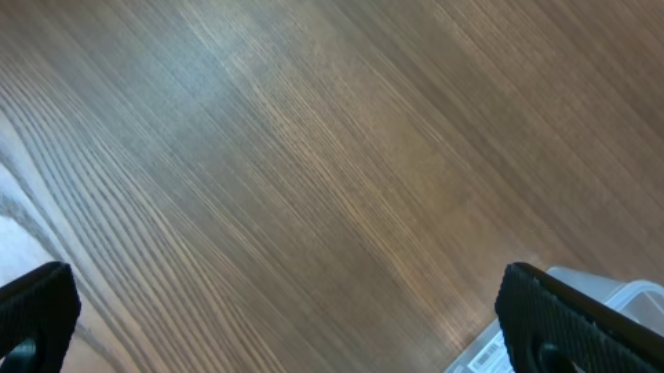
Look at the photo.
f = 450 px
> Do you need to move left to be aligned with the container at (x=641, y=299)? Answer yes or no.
No.
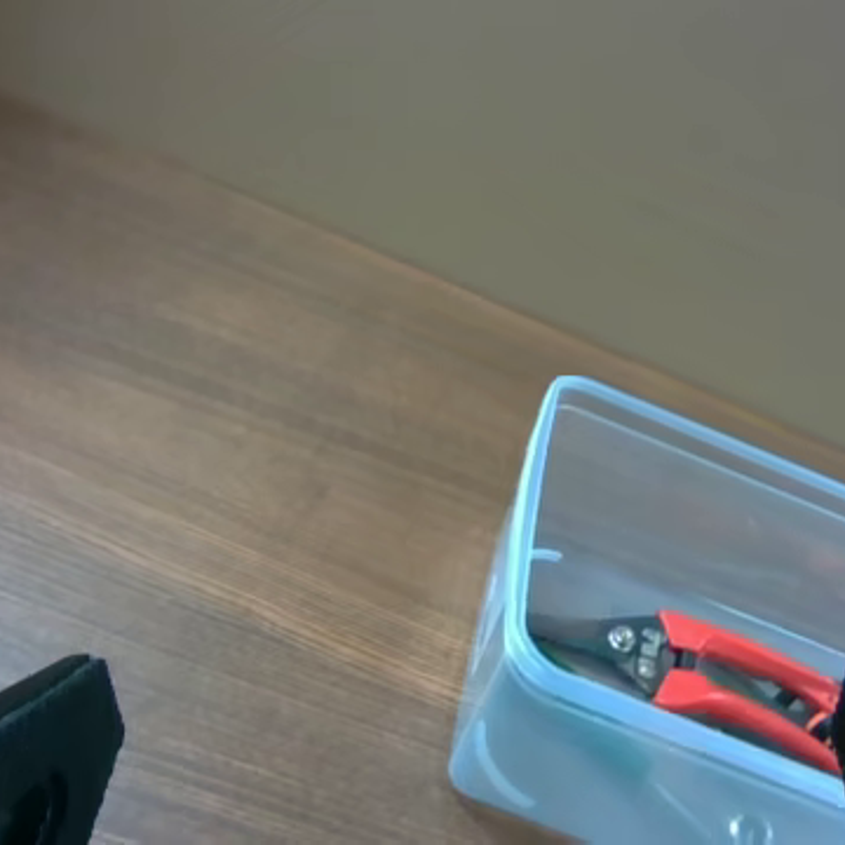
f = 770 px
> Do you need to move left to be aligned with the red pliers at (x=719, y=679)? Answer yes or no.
No.
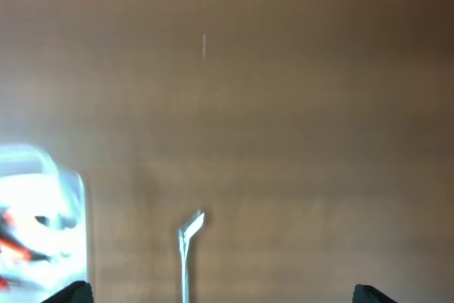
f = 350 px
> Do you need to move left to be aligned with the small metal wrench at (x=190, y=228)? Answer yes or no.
Yes.
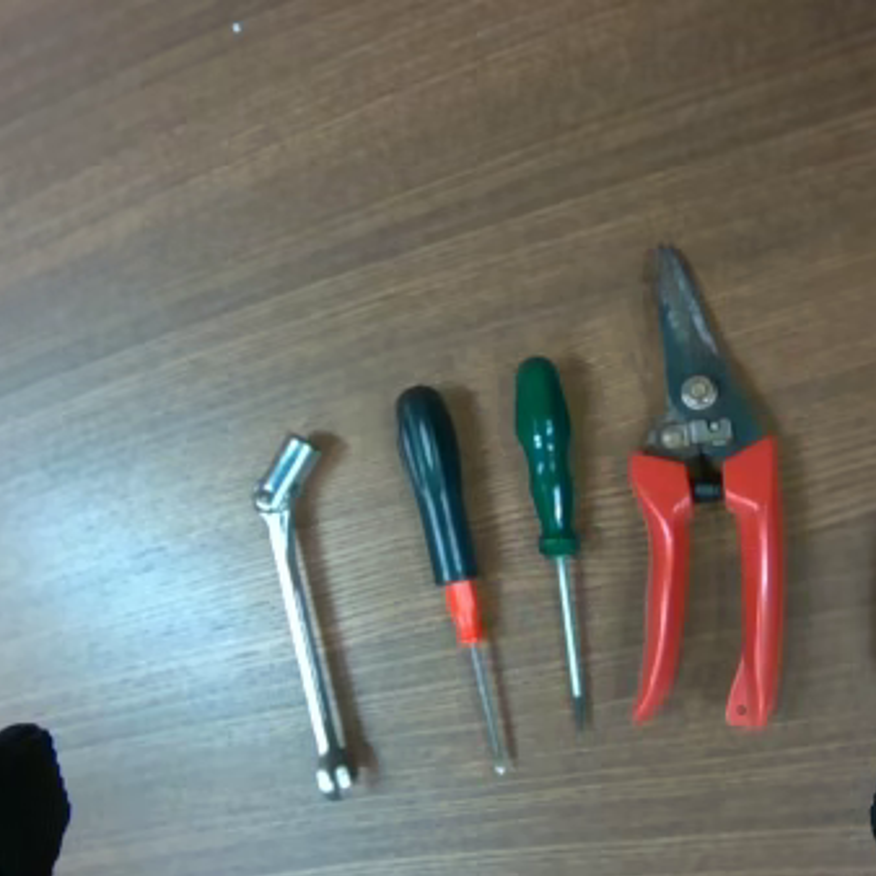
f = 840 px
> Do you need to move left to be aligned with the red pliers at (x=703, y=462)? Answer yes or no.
No.
